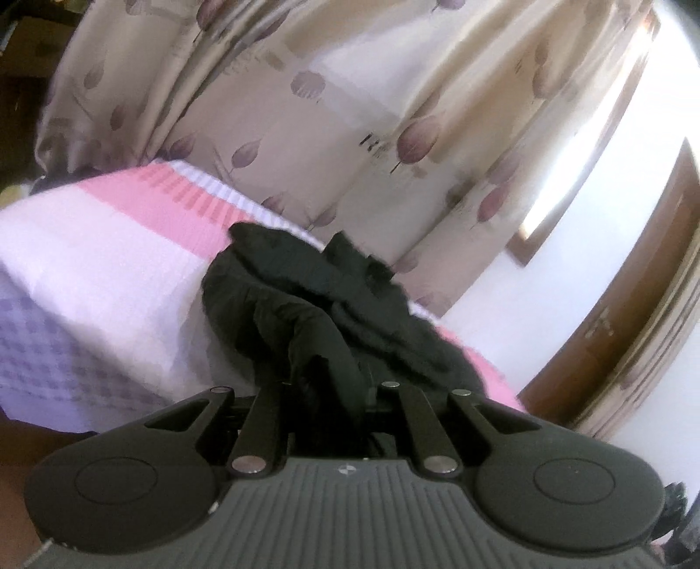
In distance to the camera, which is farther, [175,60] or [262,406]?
[175,60]

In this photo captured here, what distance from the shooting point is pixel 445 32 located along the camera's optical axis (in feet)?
1.96

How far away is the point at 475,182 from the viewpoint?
0.77m

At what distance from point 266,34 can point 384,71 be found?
12.04 inches

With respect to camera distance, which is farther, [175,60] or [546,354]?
[546,354]

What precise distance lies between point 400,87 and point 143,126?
0.66 m

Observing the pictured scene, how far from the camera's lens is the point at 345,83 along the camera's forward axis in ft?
2.25

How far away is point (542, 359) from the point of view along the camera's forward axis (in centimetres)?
103.1

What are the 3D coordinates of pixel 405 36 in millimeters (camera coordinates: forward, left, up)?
(619, -148, 616)

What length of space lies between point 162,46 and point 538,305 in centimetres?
136.9

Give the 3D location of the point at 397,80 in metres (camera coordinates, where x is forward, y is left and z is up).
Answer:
(0.674, -0.126, 0.501)

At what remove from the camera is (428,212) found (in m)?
0.82

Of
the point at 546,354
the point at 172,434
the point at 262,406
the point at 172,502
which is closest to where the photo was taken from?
the point at 172,502

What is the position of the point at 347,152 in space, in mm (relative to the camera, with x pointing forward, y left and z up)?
(760, -3, 329)

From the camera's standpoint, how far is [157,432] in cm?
6.0

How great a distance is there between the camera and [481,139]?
71.9 centimetres

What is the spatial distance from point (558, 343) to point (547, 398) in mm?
280

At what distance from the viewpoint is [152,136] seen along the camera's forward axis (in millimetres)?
649

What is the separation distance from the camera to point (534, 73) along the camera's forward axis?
24.84 inches

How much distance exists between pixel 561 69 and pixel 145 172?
3.595ft

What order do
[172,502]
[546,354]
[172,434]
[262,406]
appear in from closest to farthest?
[172,502]
[172,434]
[262,406]
[546,354]

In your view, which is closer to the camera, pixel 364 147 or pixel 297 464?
pixel 297 464

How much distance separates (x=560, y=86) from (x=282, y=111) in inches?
30.89
